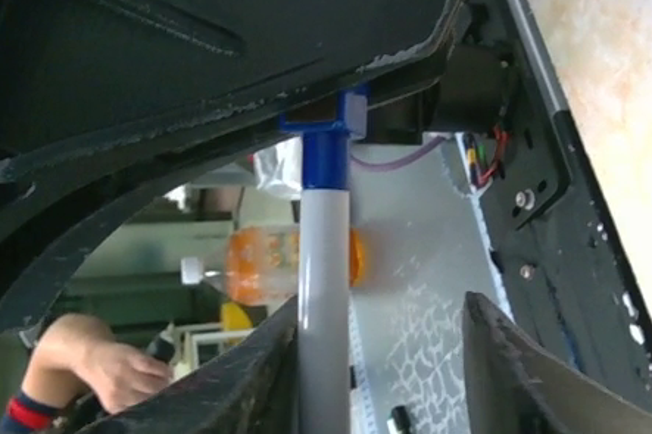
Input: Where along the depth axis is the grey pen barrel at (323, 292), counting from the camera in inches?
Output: ~4.8 in.
